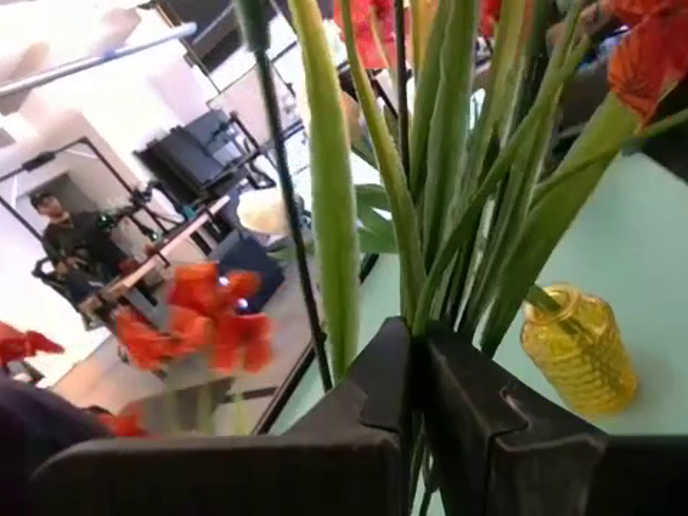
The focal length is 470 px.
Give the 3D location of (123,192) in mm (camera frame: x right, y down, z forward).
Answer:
(-1750, -521, 3819)

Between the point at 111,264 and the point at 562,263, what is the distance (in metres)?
3.351

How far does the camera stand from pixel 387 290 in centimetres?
75.4

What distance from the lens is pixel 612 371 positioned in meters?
0.339

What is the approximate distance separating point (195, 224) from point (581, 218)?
3.159 metres

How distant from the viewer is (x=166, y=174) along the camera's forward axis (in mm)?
3761

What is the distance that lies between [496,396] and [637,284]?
454 mm

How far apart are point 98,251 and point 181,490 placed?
367.8 centimetres

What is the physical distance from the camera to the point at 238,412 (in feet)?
7.929

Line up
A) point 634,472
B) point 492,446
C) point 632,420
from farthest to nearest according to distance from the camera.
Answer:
1. point 632,420
2. point 492,446
3. point 634,472

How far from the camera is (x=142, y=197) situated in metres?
3.632

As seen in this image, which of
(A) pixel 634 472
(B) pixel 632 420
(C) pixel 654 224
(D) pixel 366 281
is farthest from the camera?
(D) pixel 366 281

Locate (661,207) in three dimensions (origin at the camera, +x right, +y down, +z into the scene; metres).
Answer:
(0.362, -0.058, 0.503)

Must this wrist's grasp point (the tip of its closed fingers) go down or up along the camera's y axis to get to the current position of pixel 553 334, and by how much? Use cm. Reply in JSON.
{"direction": "down", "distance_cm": 3.8}

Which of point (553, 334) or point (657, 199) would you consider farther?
point (657, 199)

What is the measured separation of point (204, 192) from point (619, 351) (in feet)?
12.321

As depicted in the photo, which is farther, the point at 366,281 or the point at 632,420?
the point at 366,281

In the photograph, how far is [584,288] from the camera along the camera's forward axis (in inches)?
18.83

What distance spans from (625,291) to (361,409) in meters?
0.463

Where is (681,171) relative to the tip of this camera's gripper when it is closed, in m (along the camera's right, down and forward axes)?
(0.130, -0.058, 0.084)

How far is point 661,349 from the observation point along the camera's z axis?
36.4 cm

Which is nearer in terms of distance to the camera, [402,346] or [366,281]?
[402,346]

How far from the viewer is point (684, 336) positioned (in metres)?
0.361

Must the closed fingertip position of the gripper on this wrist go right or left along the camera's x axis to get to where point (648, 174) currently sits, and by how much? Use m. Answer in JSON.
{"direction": "right", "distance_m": 0.374}

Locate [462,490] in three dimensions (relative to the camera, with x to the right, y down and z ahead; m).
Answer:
(0.018, 0.036, 0.070)

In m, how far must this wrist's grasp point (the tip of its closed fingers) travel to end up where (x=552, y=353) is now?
0.277

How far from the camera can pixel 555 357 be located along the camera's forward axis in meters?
0.340
